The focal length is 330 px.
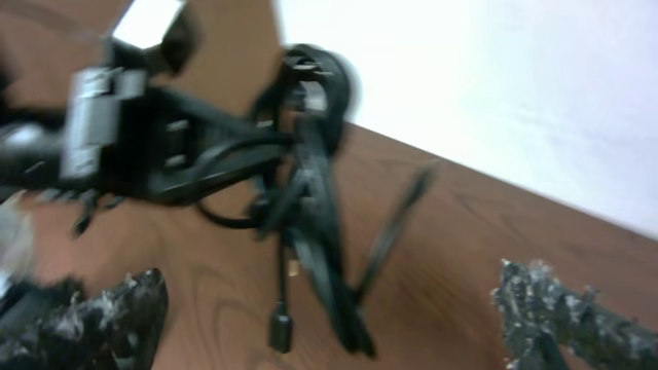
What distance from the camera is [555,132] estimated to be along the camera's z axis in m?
0.564

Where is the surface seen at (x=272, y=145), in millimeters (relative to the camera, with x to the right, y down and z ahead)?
(-33, -24, 208)

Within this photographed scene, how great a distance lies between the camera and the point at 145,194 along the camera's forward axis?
0.186 m

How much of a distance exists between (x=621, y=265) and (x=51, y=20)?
1141 mm

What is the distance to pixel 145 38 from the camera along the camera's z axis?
0.665 feet

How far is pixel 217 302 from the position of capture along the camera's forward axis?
53.2cm

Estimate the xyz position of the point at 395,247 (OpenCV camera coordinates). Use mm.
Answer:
(120, 110, 576)

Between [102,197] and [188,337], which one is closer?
[102,197]

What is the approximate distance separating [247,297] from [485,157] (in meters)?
0.539

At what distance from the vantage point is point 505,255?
1.737 feet

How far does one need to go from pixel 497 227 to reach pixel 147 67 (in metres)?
0.573

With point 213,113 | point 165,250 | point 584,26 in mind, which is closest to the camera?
point 213,113

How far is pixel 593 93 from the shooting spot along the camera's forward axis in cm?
50.0

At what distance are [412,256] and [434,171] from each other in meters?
0.258

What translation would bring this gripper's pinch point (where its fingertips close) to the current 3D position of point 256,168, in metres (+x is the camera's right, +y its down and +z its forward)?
(-0.042, -0.044, 0.107)

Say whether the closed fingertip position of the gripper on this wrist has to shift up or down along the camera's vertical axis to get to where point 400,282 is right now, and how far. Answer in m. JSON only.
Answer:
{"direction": "down", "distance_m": 0.118}

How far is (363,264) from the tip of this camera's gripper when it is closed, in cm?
47.4

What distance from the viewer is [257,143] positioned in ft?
0.676

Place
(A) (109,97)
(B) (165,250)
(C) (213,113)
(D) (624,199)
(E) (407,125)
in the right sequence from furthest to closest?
1. (E) (407,125)
2. (B) (165,250)
3. (D) (624,199)
4. (C) (213,113)
5. (A) (109,97)

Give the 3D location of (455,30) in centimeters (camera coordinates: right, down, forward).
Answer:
(24.4, -28.8, 62.3)

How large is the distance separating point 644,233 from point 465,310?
33.2cm

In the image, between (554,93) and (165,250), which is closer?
(554,93)

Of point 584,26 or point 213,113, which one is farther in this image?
point 584,26

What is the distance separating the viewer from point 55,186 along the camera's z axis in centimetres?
18.5

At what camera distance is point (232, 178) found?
0.648 feet

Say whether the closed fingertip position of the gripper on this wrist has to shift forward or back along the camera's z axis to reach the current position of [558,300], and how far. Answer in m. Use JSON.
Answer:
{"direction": "back", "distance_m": 0.023}

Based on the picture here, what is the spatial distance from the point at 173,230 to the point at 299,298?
1.120 feet
